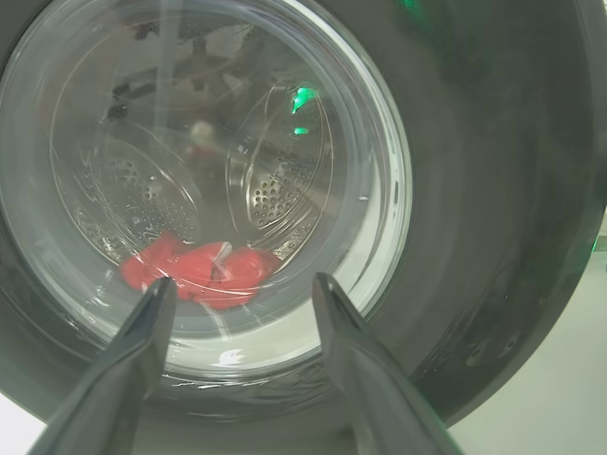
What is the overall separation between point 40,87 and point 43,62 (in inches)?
0.76

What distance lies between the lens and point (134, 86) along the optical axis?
284mm

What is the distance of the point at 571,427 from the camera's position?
68.7 centimetres

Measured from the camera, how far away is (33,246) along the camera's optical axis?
10.93 inches

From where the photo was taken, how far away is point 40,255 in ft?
0.925

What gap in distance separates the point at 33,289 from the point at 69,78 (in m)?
0.185

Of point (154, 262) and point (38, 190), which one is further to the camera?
point (154, 262)

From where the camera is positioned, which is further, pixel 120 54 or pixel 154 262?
pixel 154 262

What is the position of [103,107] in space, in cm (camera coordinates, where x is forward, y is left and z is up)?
(28.2, 17.1, 10.4)

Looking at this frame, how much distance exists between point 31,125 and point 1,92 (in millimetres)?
30

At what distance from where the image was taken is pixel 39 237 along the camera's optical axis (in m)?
0.278

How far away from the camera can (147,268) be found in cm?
36.5

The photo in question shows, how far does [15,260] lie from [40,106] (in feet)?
0.438

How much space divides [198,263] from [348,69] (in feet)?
0.813

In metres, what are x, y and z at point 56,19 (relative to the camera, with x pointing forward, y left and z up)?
(0.227, 0.174, 0.149)

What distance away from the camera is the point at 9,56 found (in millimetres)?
222

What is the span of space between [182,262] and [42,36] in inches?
9.42

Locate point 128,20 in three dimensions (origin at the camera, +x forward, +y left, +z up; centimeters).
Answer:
(25.0, 13.0, 15.6)

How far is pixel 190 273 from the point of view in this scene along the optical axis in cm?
37.8

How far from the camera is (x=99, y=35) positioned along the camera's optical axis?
0.816 ft

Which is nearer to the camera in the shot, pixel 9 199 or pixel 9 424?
pixel 9 199
